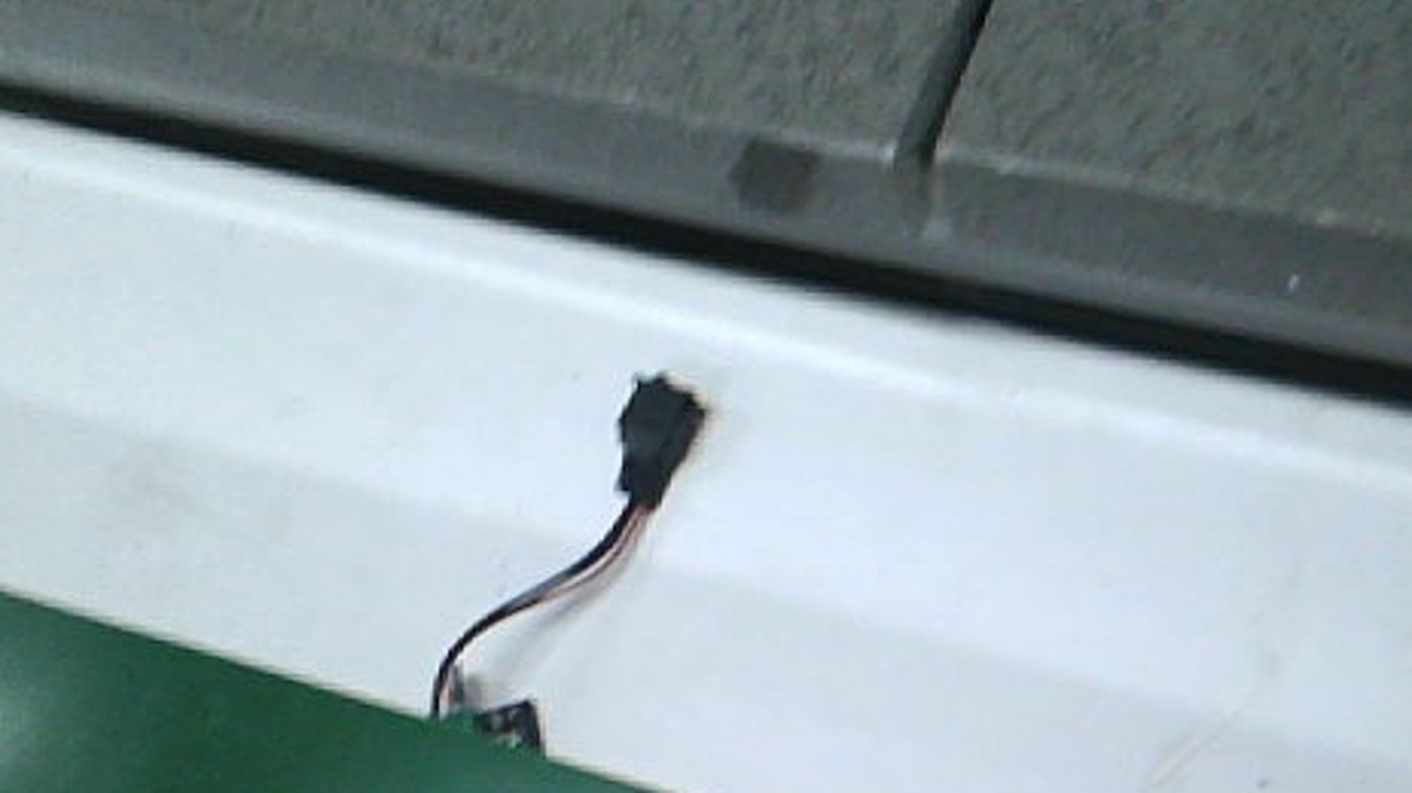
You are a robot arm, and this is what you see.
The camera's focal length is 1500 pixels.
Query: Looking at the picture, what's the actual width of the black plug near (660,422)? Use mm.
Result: approx. 22 mm
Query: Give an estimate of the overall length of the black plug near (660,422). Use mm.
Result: approx. 35 mm
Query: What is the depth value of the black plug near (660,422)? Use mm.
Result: approx. 447 mm
